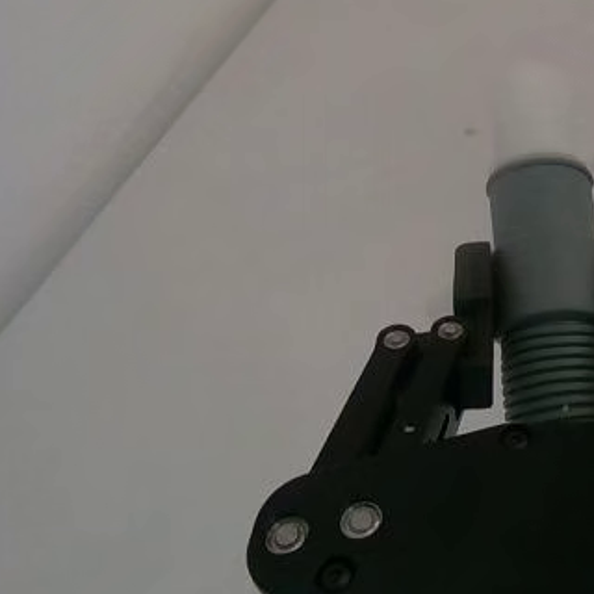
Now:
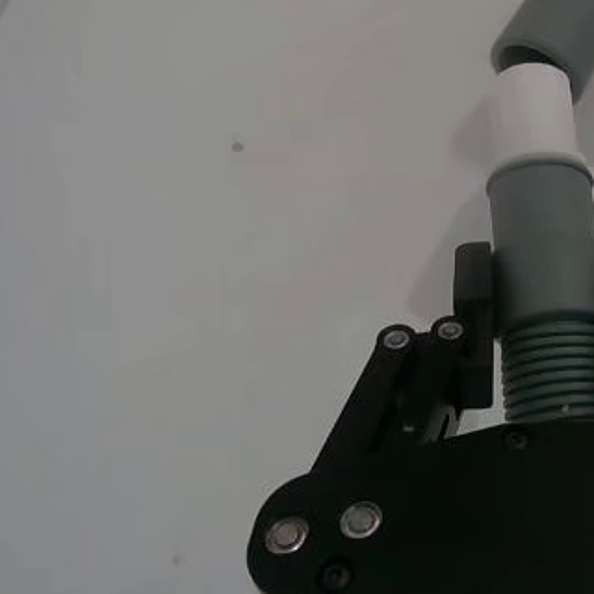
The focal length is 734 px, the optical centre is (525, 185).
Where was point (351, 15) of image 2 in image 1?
out of view
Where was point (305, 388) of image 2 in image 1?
hidden
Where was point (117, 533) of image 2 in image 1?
hidden
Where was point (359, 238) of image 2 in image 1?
hidden
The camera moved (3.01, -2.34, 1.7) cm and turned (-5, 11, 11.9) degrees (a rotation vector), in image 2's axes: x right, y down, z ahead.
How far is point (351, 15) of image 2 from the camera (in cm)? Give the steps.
Match in image 1: out of view, so can't triangulate
Estimated depth ≈ 32.3 cm
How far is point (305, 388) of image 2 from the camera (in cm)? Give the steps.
Match in image 1: hidden, so can't triangulate
Estimated depth ≈ 22.5 cm
